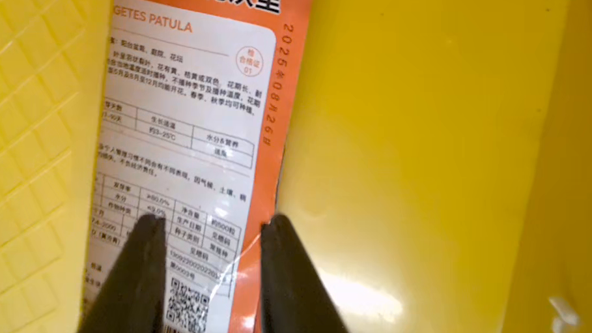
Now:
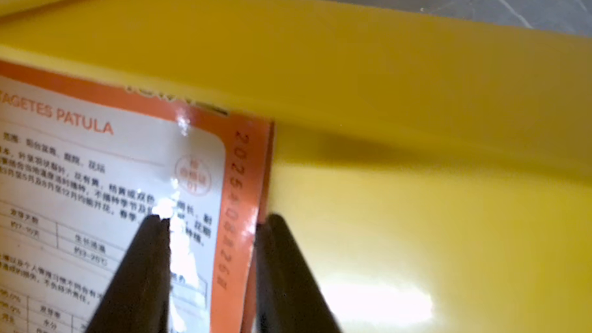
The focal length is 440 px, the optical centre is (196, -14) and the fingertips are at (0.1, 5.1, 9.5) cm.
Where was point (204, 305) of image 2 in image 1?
[250, 164]
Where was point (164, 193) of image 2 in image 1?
[226, 76]
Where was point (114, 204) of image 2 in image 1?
[187, 87]
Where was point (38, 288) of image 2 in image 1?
[114, 167]
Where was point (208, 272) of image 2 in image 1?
[256, 136]
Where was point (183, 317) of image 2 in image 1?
[233, 176]
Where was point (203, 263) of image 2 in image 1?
[252, 130]
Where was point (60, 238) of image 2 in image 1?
[138, 121]
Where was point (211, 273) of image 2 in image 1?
[258, 136]
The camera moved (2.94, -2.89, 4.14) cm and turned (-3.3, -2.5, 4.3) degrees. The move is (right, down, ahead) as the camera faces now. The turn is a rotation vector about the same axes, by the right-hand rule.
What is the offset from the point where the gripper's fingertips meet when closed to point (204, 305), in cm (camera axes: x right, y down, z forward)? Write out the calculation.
Match in image 1: (250, 164)
Lens distortion: small
Corrected for the turn = (250, 164) rotated by (3.3, 2.5, -4.3) degrees = (280, 131)
Parallax in y = 131 - 305 = -174 px
Pixels from centre = 131 - (-14) = 145 px
Depth = (focal length × move down - pixels from centre × move ahead) / parallax = (440 × (-2.89) - 145 × 4.14) / (-174) = (-1271.6 - 600.3) / (-174) = -1871.9 / (-174) = 10.8 cm
Right of the camera ≈ 0.2 cm
Down from the camera ≈ 7.4 cm
Offset = (right, down, depth) - fingertips = (0.2, 7.4, 10.8) - (0.1, 5.1, 9.5) = (0.1, 2.3, 1.3) cm
Between the fingers? no
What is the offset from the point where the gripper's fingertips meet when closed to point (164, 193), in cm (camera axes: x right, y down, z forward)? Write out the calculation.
Match in image 1: (226, 76)
Lens distortion: small
Corrected for the turn = (226, 76) rotated by (3.3, 2.5, -4.3) degrees = (251, 47)
Parallax in y = 47 - 193 = -146 px
Pixels from centre = 47 - (-14) = 61 px
Depth = (focal length × move down - pixels from centre × move ahead) / parallax = (440 × (-2.89) - 61 × 4.14) / (-146) = (-1271.6 - 252.54) / (-146) = -1524.14 / (-146) = 10.4 cm
Right of the camera ≈ -0.8 cm
Down from the camera ≈ 4.6 cm
Offset = (right, down, depth) - fingertips = (-0.8, 4.6, 10.4) - (0.1, 5.1, 9.5) = (-0.9, -0.5, 0.9) cm
Between the fingers? maybe
